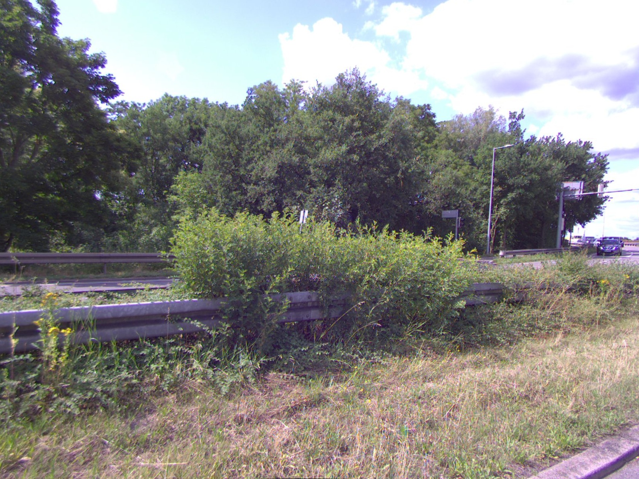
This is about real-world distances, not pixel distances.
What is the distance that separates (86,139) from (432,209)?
23066 mm

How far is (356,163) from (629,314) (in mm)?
18737

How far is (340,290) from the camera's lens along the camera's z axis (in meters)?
4.21

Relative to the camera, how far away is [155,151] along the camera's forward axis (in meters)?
46.7

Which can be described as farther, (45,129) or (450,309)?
(45,129)

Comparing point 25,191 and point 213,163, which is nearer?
point 25,191

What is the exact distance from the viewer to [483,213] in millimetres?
40403

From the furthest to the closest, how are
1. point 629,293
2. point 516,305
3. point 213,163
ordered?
1. point 213,163
2. point 629,293
3. point 516,305

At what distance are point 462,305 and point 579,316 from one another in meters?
2.08

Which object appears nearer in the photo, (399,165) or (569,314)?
(569,314)

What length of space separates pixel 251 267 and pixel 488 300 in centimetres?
368

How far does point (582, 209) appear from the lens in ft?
147

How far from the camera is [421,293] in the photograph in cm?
484

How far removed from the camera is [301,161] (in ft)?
76.9

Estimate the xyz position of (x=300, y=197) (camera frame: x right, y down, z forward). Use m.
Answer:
(-1.06, -2.18, 21.47)

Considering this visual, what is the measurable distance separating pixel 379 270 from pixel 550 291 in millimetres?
3027

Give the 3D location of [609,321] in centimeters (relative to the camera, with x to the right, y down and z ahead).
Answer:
(457, 124, 637)

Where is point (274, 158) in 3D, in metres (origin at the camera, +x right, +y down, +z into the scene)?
(-2.55, -4.43, 22.28)

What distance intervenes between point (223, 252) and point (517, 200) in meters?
38.7

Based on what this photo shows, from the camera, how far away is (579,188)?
40687mm

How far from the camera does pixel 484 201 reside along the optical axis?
123 ft

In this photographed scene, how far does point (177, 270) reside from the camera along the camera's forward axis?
139 inches

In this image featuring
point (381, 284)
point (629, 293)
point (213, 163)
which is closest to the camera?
point (381, 284)
